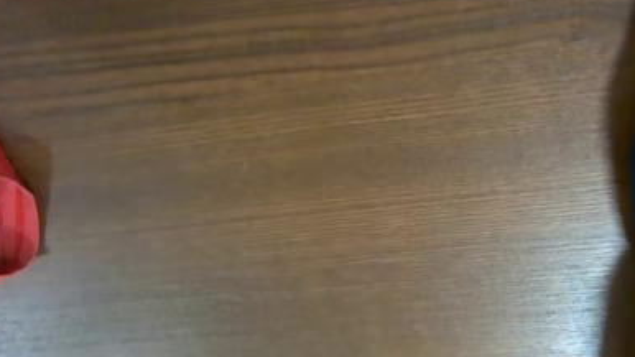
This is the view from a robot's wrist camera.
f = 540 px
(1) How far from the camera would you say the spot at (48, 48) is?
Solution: approx. 30.8 cm
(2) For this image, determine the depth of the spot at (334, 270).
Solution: approx. 30.3 cm
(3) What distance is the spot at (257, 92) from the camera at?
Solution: approx. 29.0 cm
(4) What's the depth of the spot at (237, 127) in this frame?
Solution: approx. 29.6 cm
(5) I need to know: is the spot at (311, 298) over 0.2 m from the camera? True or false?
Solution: true
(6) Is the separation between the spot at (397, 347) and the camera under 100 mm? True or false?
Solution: false
